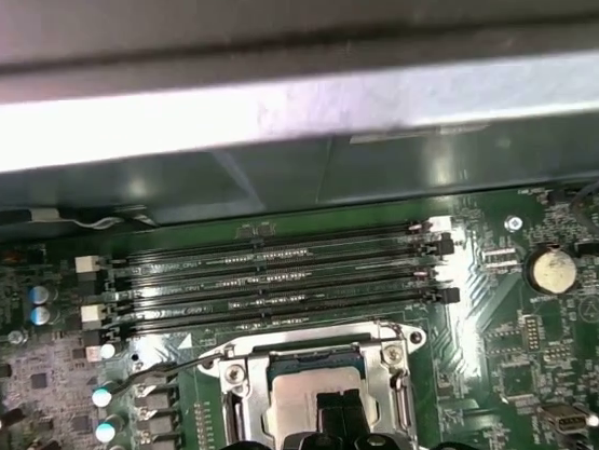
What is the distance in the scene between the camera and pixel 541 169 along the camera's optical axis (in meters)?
0.165

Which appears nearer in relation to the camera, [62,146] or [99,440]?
[62,146]

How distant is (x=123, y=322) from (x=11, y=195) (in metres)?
0.079

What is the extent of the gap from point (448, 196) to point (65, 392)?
19.3 cm

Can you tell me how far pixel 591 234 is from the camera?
0.638 ft

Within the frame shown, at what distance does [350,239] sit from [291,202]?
3.6 cm

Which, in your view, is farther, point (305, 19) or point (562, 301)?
point (562, 301)

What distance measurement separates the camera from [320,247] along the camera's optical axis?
0.192 meters

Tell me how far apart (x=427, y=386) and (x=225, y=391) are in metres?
0.091

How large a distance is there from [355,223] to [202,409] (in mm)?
107

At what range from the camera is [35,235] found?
0.186 m

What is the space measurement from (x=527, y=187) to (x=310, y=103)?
0.178 meters

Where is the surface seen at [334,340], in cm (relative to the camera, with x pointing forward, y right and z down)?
(18.8, 1.5, 5.1)

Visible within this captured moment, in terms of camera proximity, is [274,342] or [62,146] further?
[274,342]

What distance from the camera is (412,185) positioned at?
0.543 ft

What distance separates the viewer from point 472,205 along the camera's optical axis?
0.642ft

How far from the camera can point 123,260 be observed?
0.621ft

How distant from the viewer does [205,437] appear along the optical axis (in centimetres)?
18.7

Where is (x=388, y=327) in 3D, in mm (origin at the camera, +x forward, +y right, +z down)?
(188, 40, 46)

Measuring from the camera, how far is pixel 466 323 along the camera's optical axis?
7.54 inches

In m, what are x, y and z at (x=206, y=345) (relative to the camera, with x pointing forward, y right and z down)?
(0.190, -0.041, 0.054)
